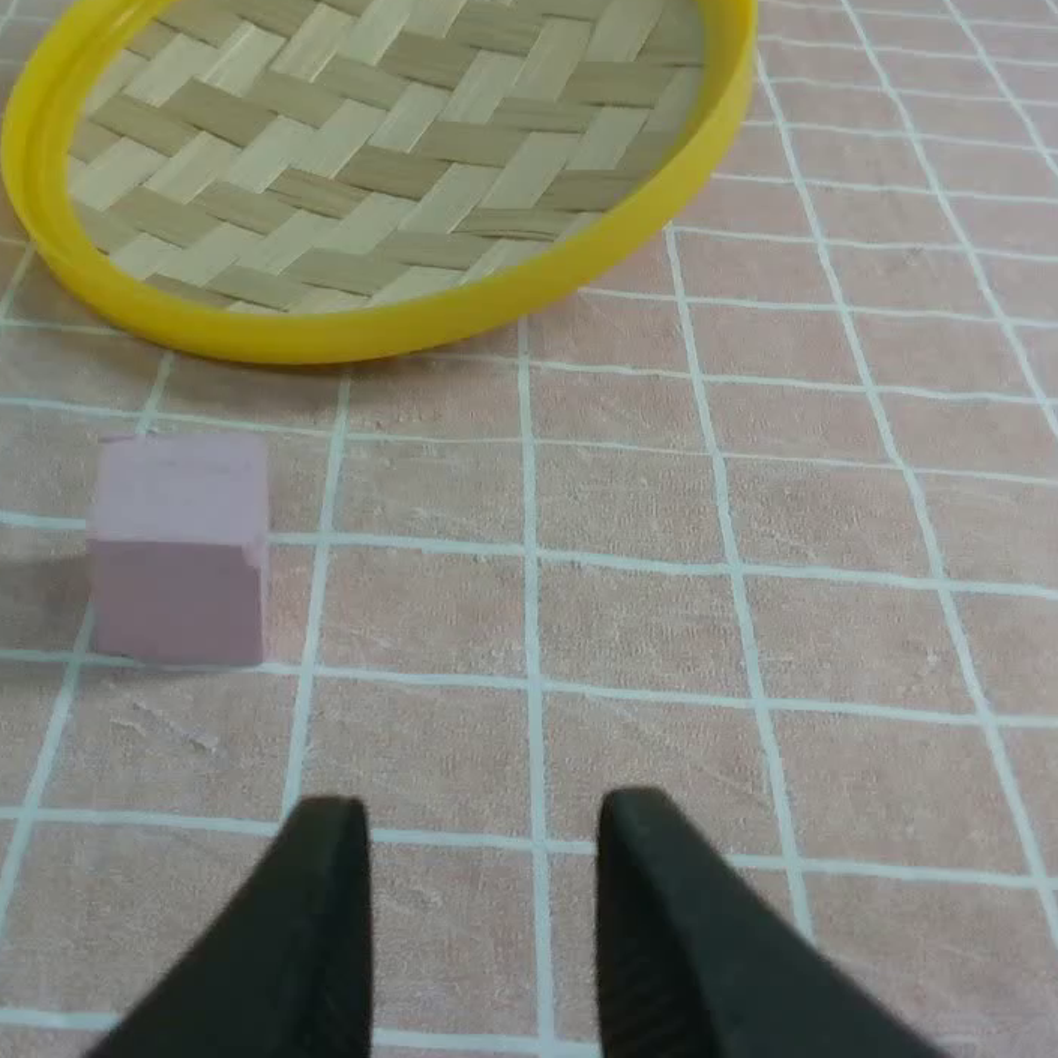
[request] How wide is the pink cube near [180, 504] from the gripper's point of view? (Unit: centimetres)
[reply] 3.4
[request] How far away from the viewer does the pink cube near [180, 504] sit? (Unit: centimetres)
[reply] 27.2
